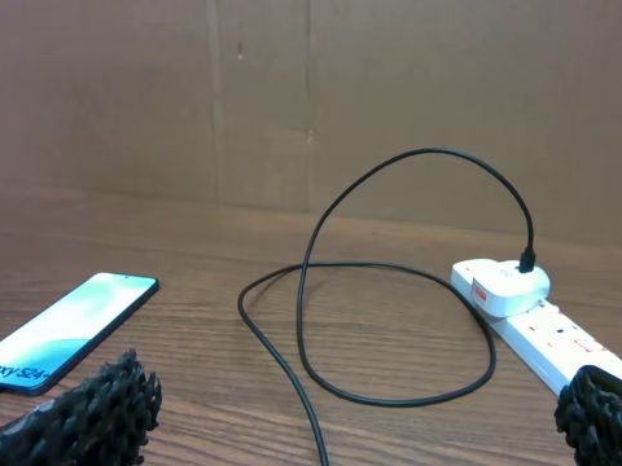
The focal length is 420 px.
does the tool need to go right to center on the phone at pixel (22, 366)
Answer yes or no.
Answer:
No
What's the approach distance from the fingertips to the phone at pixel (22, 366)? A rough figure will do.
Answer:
Roughly 18 centimeters
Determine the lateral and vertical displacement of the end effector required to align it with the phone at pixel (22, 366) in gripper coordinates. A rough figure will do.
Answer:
28 centimeters to the left and 16 centimeters down
